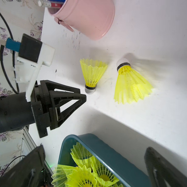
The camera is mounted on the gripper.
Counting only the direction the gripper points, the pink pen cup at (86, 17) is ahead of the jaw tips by 18 centimeters.
